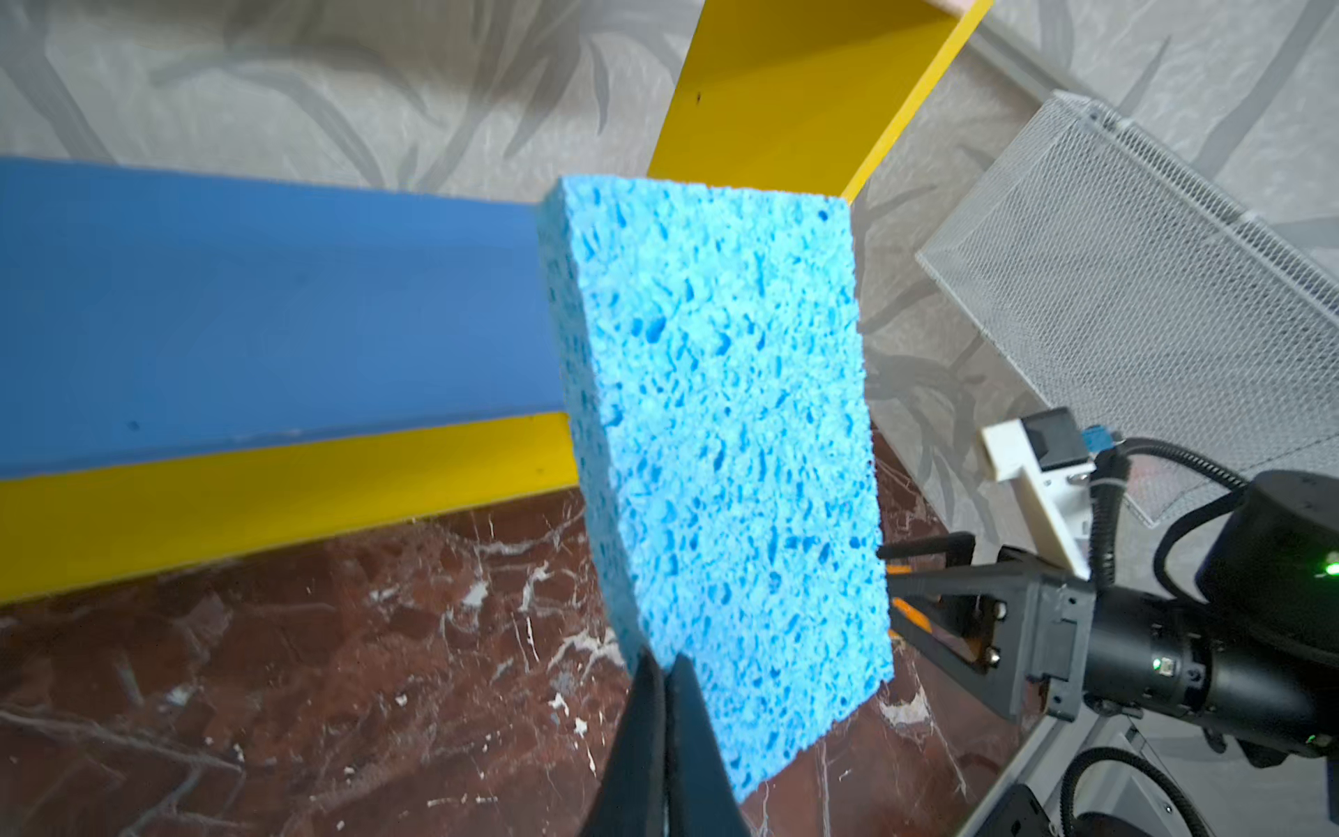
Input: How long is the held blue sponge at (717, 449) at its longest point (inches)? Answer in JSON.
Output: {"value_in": 4.7}
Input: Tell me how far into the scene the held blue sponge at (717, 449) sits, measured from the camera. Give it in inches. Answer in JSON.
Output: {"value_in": 3.9}
